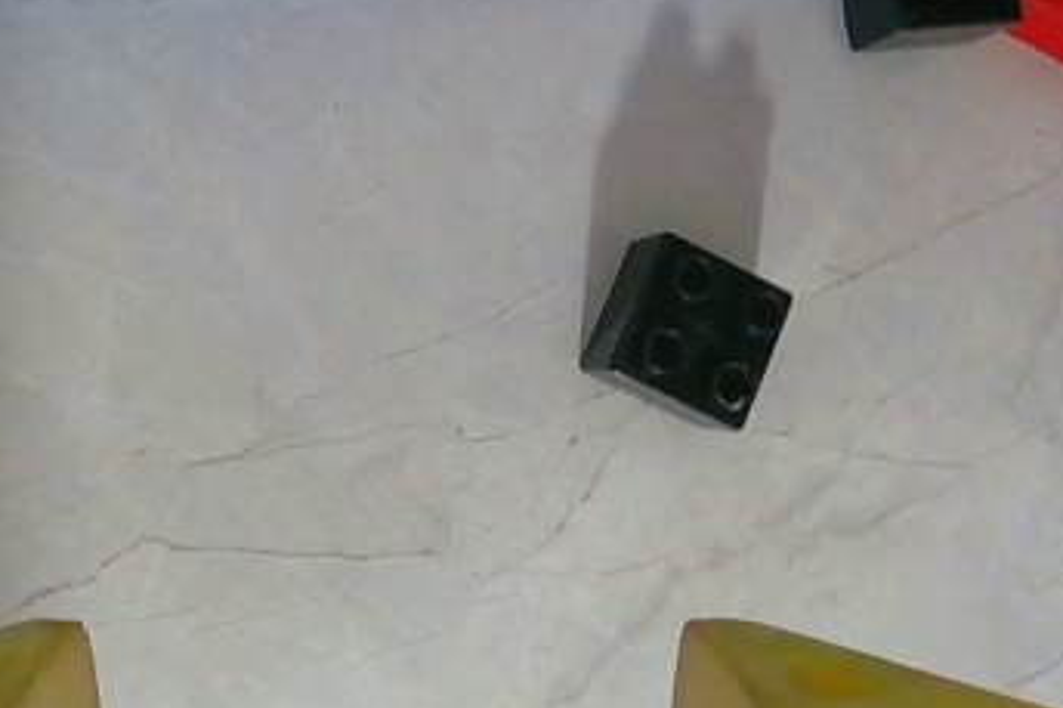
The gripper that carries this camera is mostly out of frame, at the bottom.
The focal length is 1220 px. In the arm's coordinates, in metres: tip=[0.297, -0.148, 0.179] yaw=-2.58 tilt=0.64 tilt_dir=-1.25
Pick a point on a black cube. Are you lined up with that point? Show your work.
Black cube: pixel (687, 329)
Going straight down, the gripper lands at: (243, 532)
Error right in the picture: about 0.089 m
Error up in the picture: about 0.040 m
Picture right, in the arm's axes = (cos(yaw), sin(yaw)) = (cos(-2.58), sin(-2.58)) = (-0.846, -0.533)
Picture up, in the arm's axes = (-sin(yaw), cos(yaw)) = (0.533, -0.846)
Move = error right * picture right + error up * picture up = 0.089 * (-0.846, -0.533) + 0.040 * (0.533, -0.846) = (-0.054, -0.081) m
Target = tip + move = (0.297, -0.148) + (-0.054, -0.081) = (0.243, -0.229) m
Length of the move = sqrt((-0.054)^2 + (-0.081)^2) = 0.097 m
Lined up (within 0.02 m)? 0.097 >= 0.02, so no
